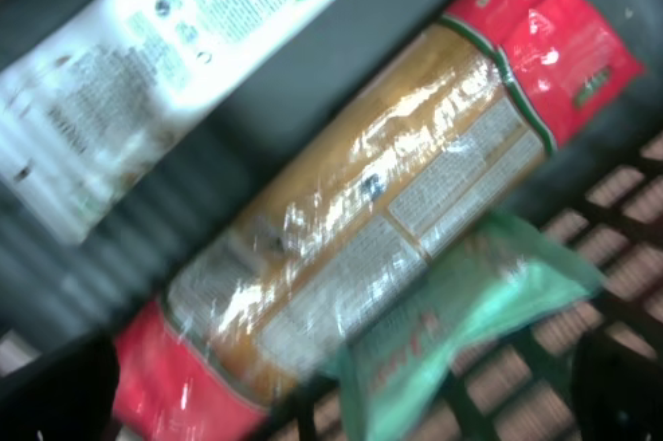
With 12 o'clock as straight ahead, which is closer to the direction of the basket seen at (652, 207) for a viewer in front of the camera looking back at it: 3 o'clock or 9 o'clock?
9 o'clock

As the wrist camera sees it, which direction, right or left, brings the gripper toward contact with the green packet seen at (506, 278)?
right

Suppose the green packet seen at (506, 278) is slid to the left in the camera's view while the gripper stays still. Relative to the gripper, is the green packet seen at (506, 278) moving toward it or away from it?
toward it

